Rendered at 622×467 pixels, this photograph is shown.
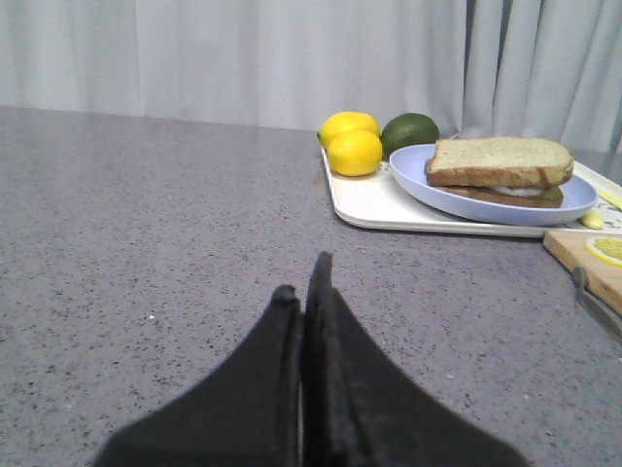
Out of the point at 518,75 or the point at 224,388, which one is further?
the point at 518,75

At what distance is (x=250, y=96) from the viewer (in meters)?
0.77

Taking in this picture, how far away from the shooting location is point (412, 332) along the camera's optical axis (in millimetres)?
325

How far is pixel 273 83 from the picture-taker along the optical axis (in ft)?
2.52

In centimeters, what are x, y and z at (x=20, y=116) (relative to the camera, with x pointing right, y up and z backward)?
(-43.3, 14.2, -71.5)

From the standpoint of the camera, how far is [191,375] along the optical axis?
27.3 cm

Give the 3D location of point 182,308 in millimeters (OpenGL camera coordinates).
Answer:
(-89, -66, -328)

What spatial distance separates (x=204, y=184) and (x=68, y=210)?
0.464 ft

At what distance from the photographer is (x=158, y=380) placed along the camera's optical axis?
26.7cm

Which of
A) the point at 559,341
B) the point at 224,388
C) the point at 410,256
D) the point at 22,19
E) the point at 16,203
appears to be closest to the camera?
the point at 224,388

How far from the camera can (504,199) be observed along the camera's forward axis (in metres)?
0.50

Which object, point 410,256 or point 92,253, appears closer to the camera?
point 92,253

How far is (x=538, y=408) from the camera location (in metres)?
0.27

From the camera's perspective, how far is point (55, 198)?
0.47 metres

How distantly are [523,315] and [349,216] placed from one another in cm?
17.6

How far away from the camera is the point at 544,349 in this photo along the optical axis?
322 mm

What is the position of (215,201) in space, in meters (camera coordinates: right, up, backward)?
(-0.101, 0.011, -0.498)

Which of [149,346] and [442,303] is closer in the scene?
[149,346]

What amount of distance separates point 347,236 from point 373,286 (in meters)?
0.09

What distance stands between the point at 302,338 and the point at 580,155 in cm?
84.1

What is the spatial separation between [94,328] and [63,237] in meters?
0.13

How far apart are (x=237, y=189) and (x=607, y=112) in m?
0.67

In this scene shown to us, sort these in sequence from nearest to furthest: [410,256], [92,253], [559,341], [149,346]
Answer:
[149,346] < [559,341] < [92,253] < [410,256]
